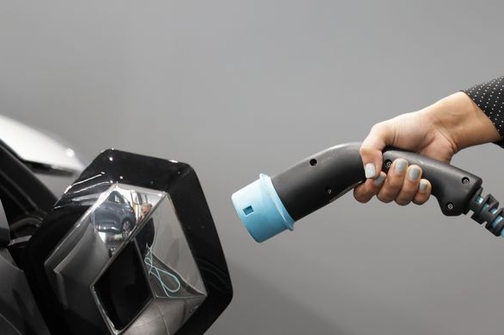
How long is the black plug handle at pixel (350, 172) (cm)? 21.7 cm.
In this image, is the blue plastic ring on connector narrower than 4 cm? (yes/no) No.
